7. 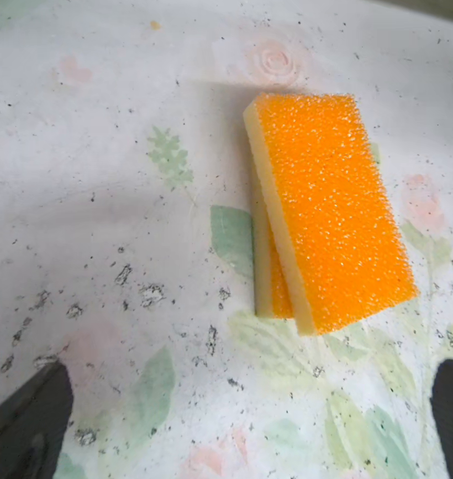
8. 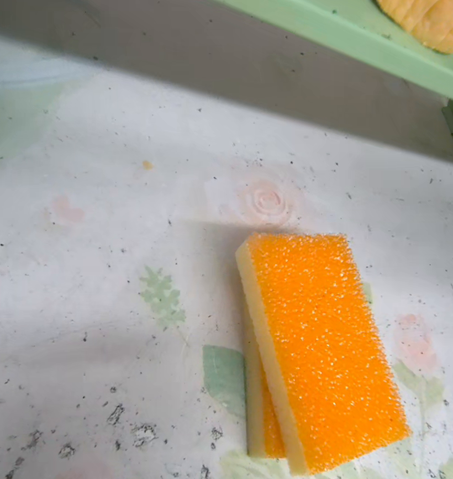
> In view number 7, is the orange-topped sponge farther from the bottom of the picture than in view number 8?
Yes.
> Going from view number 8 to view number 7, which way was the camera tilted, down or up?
Down.
